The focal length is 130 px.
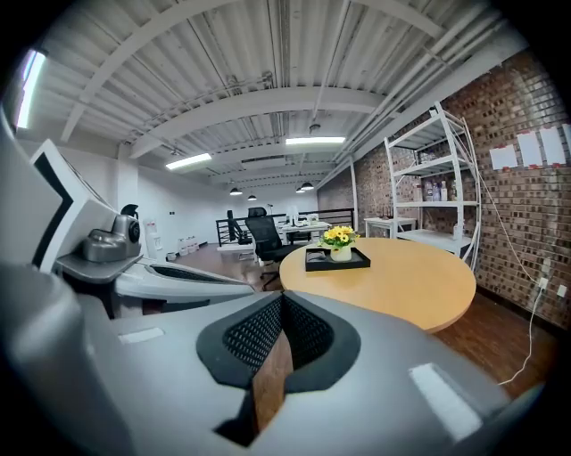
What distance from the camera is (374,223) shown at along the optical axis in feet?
7.42

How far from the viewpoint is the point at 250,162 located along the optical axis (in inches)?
151.53

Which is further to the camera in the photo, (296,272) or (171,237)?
(171,237)

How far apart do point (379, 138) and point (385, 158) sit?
1.685ft

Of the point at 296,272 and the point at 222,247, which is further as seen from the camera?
the point at 222,247

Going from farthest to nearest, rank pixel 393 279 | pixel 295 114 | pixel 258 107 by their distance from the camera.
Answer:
pixel 295 114 > pixel 258 107 > pixel 393 279

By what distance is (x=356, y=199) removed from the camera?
12.294 ft

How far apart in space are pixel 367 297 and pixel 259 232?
5.993 feet

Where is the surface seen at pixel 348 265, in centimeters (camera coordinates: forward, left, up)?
(56.6, -28.5, -18.4)

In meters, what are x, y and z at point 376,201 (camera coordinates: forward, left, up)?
(2.928, -2.226, 0.589)

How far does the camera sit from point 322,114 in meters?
2.27

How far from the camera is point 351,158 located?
11.805 ft

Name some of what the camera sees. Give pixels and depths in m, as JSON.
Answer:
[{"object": "flower", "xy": [337, 238], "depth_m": 0.628}]

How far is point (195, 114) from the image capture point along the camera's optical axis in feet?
5.31

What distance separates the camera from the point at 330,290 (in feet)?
1.46

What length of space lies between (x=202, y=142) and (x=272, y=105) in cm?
228.9

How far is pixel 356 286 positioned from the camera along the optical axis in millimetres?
444

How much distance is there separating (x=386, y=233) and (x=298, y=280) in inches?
116.17
